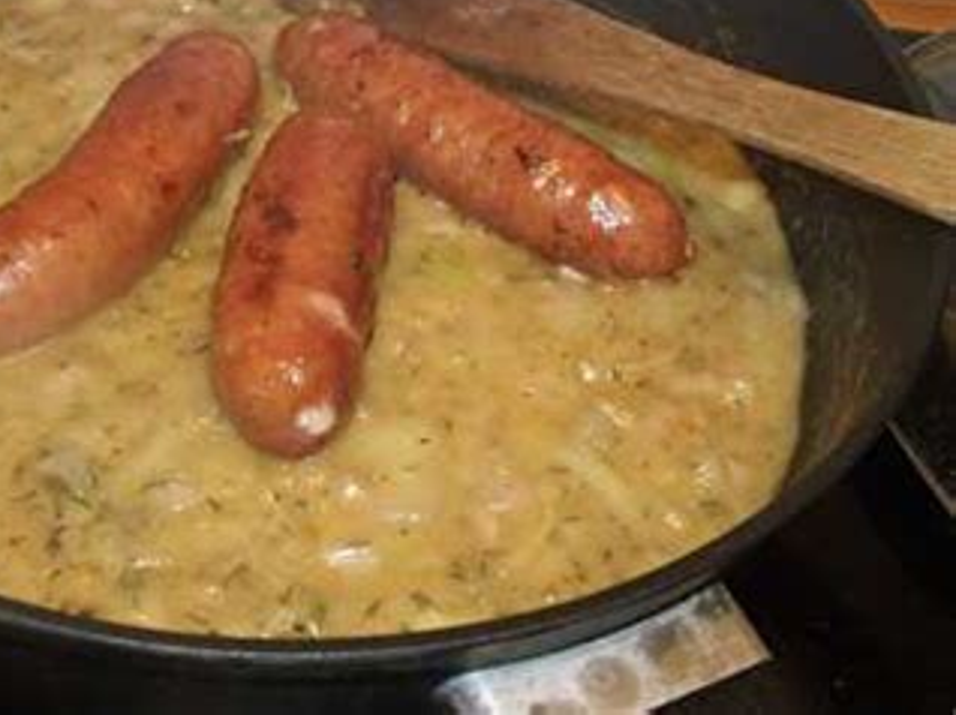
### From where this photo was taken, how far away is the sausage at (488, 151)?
That's 0.550 m.

